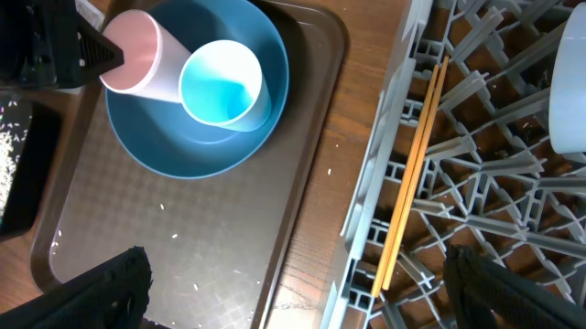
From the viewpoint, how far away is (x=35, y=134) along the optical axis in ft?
1.146

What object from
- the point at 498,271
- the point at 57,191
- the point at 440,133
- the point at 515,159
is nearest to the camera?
the point at 498,271

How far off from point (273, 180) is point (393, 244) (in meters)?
0.147

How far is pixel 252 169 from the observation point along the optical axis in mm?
338

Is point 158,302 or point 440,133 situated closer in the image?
point 440,133

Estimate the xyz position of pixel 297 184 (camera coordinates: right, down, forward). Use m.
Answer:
(0.008, 0.023, 0.329)

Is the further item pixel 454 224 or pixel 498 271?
pixel 454 224

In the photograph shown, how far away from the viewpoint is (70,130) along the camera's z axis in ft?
1.233

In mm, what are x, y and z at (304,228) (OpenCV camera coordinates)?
(16, 71, 326)

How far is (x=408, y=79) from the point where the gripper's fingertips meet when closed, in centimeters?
18.7

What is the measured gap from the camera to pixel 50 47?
199 mm

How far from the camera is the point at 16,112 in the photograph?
1.134ft

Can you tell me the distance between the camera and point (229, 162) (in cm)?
31.0

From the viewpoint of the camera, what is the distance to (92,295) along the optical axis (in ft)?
0.228

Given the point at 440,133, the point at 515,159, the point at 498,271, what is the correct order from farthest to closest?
1. the point at 440,133
2. the point at 515,159
3. the point at 498,271

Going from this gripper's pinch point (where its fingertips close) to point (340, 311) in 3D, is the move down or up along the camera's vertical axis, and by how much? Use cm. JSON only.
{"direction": "down", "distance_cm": 7.5}

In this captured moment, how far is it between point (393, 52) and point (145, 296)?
31.1 centimetres

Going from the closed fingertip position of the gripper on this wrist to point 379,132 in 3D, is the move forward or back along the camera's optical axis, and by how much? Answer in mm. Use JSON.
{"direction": "forward", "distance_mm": 165}

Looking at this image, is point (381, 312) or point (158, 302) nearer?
point (381, 312)

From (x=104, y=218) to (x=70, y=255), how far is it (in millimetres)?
65

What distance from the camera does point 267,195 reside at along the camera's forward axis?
0.333 m

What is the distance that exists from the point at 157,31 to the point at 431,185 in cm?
30.0

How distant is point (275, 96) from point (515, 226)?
263 mm

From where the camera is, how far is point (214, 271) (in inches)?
13.15

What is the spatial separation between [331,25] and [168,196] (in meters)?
0.275

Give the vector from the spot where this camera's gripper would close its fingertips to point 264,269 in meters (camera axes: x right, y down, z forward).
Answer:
(-0.028, 0.082, 0.231)

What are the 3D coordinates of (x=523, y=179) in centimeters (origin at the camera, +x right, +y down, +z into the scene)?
(22.3, 1.6, 28.1)
